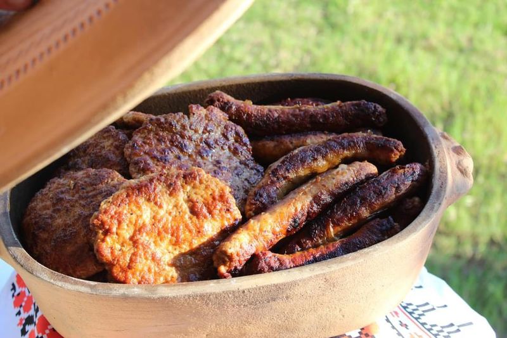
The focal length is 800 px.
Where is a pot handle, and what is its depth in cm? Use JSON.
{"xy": [457, 169], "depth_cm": 55.6}
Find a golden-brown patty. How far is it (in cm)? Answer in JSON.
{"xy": [164, 227], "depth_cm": 49.6}
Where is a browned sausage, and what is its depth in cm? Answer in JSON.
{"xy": [340, 245], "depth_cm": 50.5}
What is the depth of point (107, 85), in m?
0.37
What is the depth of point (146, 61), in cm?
36.6
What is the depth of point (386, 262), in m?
0.49
